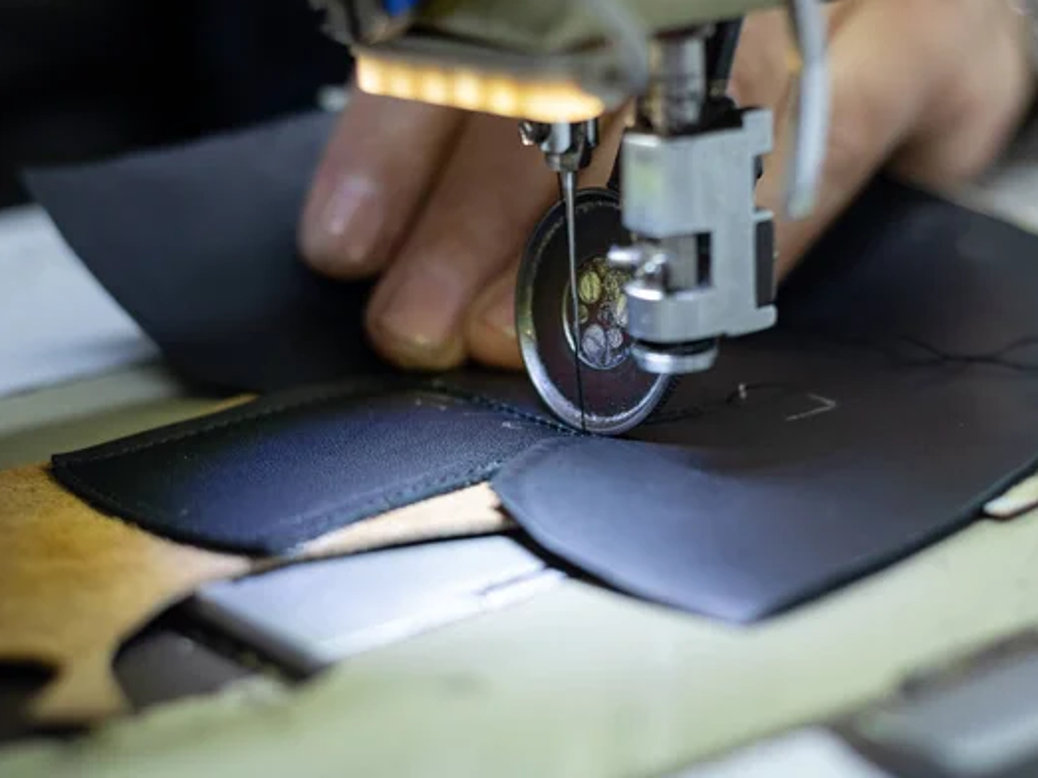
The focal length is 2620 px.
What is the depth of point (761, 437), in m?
0.411
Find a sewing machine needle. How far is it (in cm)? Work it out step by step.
Location: (574, 292)
Edges: (568, 171), (582, 429)
Size in pixels = sqrt((582 - 568)**2 + (429 - 171)**2) = 258 px
True size ~ 4.0 cm
Depth = focal length * true size / size in pixels = 2620 * 4.0 / 258 = 40.6 cm
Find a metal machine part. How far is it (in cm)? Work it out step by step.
Location: (691, 215)
Edges: (691, 32), (695, 370)
Size in pixels = sqrt((695 - 691)**2 + (370 - 32)**2) = 338 px
True size ~ 4.8 cm
Depth = focal length * true size / size in pixels = 2620 * 4.8 / 338 = 37.2 cm
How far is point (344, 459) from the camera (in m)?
0.408
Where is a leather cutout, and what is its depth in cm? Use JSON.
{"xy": [681, 493], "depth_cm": 38.7}
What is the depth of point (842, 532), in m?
0.376
